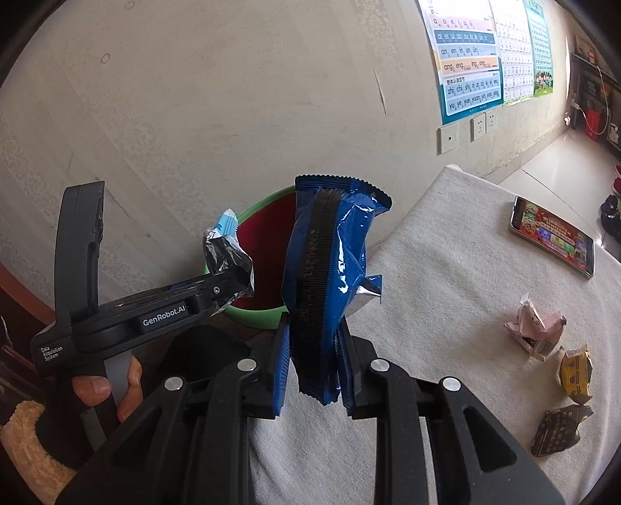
Q1. What's the distance from my viewpoint to the point at (252, 380)?
A1. Around 7.3 centimetres.

Q2. How far is the point at (129, 166) from the point at (317, 313)?
A2. About 45.4 centimetres apart.

Q3. Does the point at (317, 313) lie beyond 5 centimetres of the camera? Yes or no?
A3. yes

Q4. how far away is the point at (281, 178) from the camera in this shot
A4. The camera is 47.7 centimetres from the point at (281, 178).

Q5. Range to the point at (245, 90)?
A5. Approximately 32.8 centimetres.

Q6. Which is closer: the point at (163, 110), the point at (302, 306)?
A6. The closer one is the point at (302, 306).

Q7. Checking: how far is the point at (129, 166) from my camera right now?
A7. Roughly 32.2 centimetres from the viewpoint.

